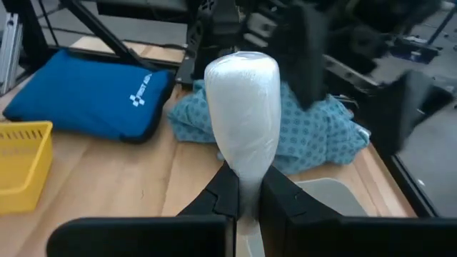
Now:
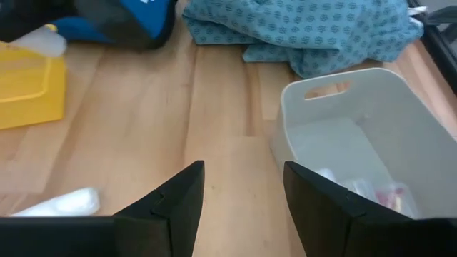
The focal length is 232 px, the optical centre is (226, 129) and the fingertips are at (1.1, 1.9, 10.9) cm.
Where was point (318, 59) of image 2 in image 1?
[281, 163]
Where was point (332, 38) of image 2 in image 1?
[291, 148]
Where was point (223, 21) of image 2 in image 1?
[200, 126]
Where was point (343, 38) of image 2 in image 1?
[301, 148]
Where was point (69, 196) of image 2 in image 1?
out of view
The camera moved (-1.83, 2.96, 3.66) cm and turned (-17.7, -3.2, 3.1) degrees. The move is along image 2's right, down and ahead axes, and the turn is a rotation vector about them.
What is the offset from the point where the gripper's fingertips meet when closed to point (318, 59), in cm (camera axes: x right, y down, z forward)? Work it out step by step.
Match in image 1: (281, 163)
Lens distortion: small
Corrected for the turn = (281, 163) rotated by (17.7, 3.2, -3.1) degrees = (295, 87)
Disparity in y = 87 - 59 = 28 px
Pixels from centre = 87 - 129 = -42 px
Depth = (focal length * move down - pixels from centre * move ahead) / disparity = (232 * 2.96 - (-42) * 3.66) / 28 = (686.72 - (-153.72)) / 28 = 840.44 / 28 = 30.0 cm
Right of the camera = (x - centre x) * depth / focal length = (318 - 226) * 30.0 / 232 = 11.9 cm
Down from the camera = (y - centre y) * depth / focal length = (59 - 129) * 30.0 / 232 = -9.1 cm
From the fingertips = (right, down, depth) - fingertips = (11.9, -9.1, 30.0) - (1.1, 1.9, 10.9) = (10.8, -11.0, 19.1) cm
Between the fingers? no
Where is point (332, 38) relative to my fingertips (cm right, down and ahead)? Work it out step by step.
Match in image 1: (291, 148)
Lens distortion: small
Corrected for the turn = (291, 148) rotated by (17.7, 3.2, -3.1) degrees = (306, 71)
Disparity in y = 71 - 38 = 33 px
Pixels from centre = 71 - 129 = -58 px
Depth = (focal length * move down - pixels from centre * move ahead) / disparity = (232 * 2.96 - (-58) * 3.66) / 33 = (686.72 - (-212.28)) / 33 = 899 / 33 = 27.2 cm
Right of the camera = (x - centre x) * depth / focal length = (332 - 226) * 27.2 / 232 = 12.4 cm
Down from the camera = (y - centre y) * depth / focal length = (38 - 129) * 27.2 / 232 = -10.7 cm
From the fingertips = (right, down, depth) - fingertips = (12.4, -10.7, 27.2) - (1.1, 1.9, 10.9) = (11.3, -12.6, 16.3) cm
Between the fingers? no
